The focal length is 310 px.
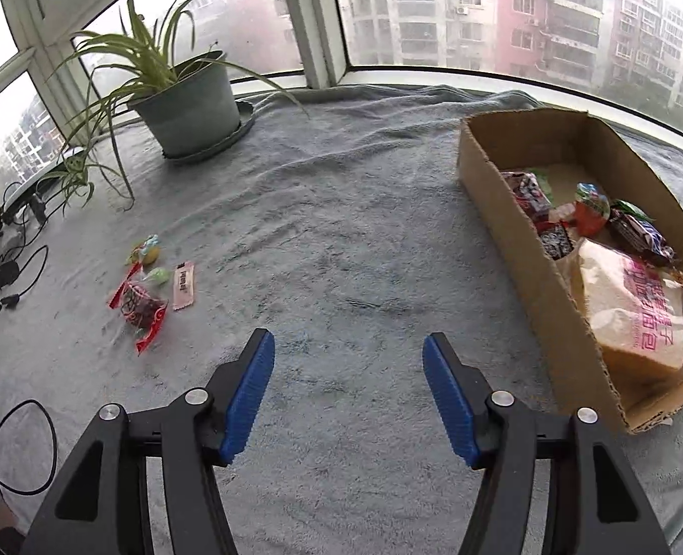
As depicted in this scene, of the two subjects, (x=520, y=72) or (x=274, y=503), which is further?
(x=520, y=72)

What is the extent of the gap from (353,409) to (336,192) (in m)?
0.19

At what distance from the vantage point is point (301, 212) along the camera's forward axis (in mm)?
269

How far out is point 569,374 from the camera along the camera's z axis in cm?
13.0

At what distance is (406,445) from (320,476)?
5.3cm

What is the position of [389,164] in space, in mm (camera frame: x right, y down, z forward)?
(46, -110, 286)

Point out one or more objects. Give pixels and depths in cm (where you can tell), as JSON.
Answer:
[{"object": "bread bag", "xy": [638, 312]}, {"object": "cardboard box", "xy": [509, 222], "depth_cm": 17.3}]

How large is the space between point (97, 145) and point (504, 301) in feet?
2.90

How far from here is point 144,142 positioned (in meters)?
0.45

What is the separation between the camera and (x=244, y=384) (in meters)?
0.08

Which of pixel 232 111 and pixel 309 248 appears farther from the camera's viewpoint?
pixel 232 111

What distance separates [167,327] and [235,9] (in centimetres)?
47.5

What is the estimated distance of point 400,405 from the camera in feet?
0.56

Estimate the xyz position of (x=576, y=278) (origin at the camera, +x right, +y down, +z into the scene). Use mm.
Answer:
(148, 3, 155)

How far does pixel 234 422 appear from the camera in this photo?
0.07 meters

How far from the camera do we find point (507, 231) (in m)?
0.18

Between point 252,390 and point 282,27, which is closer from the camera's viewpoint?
point 252,390

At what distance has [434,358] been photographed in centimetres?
10.1
